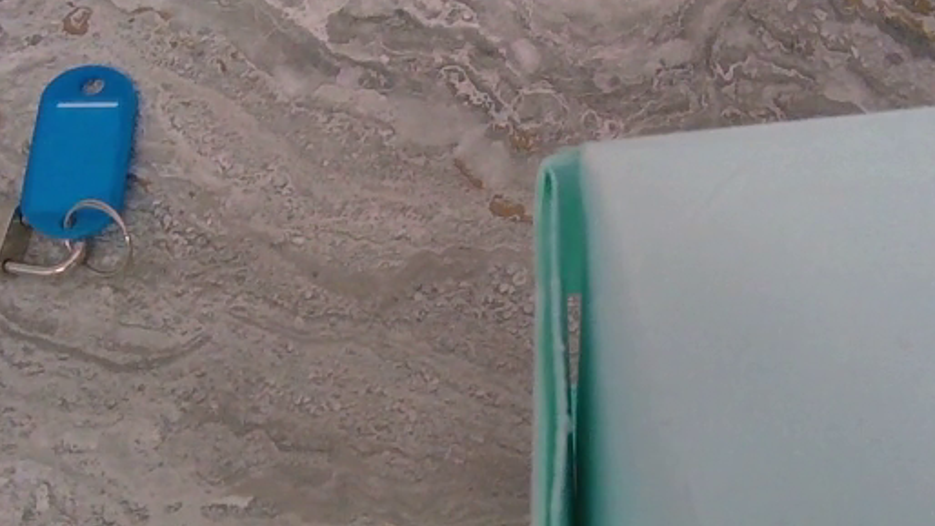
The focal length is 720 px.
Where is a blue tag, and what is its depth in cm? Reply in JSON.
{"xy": [88, 108], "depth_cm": 17.7}
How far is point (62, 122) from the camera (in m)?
0.174
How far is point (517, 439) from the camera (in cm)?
16.5
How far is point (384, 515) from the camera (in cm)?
15.9
